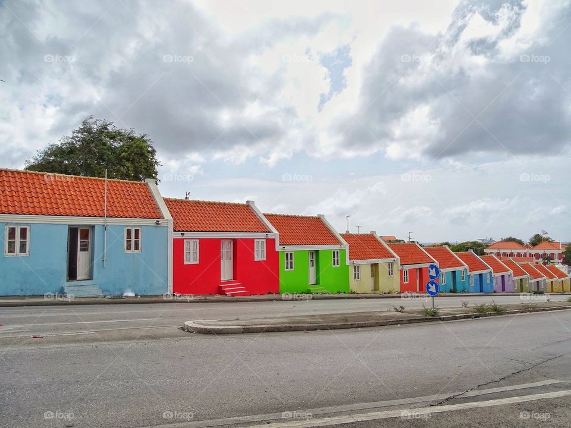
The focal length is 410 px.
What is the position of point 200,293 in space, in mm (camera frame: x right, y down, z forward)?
(-4383, 4078, 20828)

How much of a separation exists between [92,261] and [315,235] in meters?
15.5

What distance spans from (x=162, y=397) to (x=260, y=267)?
1858 centimetres

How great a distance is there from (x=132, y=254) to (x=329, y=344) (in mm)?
12566

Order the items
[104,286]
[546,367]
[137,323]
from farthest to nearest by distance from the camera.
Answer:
[104,286] > [137,323] > [546,367]

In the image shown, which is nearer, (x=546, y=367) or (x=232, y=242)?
(x=546, y=367)

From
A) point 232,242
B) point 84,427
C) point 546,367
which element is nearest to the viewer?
point 84,427

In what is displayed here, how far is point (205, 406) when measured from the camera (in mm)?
5141

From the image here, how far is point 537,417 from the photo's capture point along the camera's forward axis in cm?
526

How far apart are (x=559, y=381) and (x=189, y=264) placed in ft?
54.6

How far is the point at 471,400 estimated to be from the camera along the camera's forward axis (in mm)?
5758

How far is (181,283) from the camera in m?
20.2

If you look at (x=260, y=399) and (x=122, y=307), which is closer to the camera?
(x=260, y=399)

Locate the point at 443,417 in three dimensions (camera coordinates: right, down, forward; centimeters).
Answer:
(200, 258, 514)

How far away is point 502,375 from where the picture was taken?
23.2ft

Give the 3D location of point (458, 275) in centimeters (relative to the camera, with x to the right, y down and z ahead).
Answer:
(1841, 654, 4306)

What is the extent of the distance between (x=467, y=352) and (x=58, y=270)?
50.6ft

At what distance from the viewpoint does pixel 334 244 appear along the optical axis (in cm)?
2923

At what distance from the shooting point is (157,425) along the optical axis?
4.61 m

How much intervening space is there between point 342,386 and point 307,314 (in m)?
7.64

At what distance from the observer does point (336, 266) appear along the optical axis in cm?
2928

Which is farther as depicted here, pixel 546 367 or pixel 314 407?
pixel 546 367

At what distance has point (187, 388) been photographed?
573 centimetres
